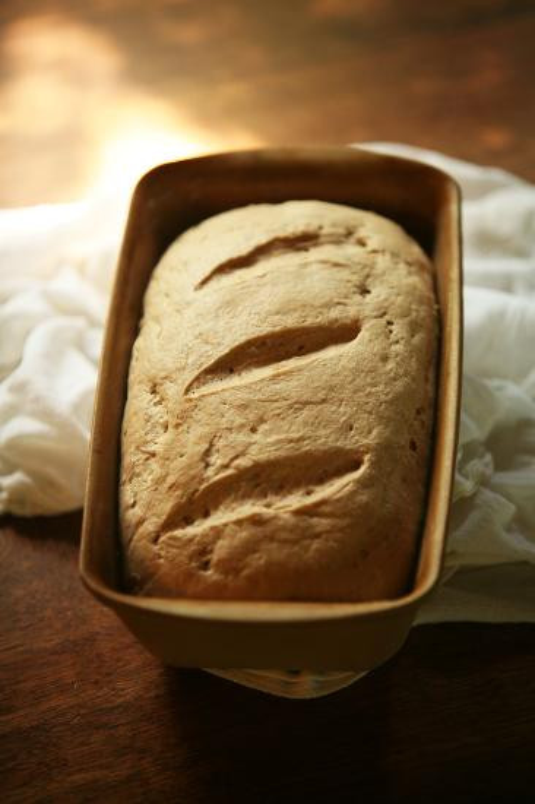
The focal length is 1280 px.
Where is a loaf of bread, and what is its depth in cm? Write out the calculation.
Location: (281, 408)
Endpoints: (243, 598), (322, 203)
Size in pixels = √((322 − 243)² + (598 − 203)²) = 403 px
True size ≈ 14.8 cm
Depth = focal length × true size ÷ size in pixels = 1280 × 14.8 ÷ 403 = 47.0 cm
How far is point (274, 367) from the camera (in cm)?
48.3
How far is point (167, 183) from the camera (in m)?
0.558
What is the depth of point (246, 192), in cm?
56.8
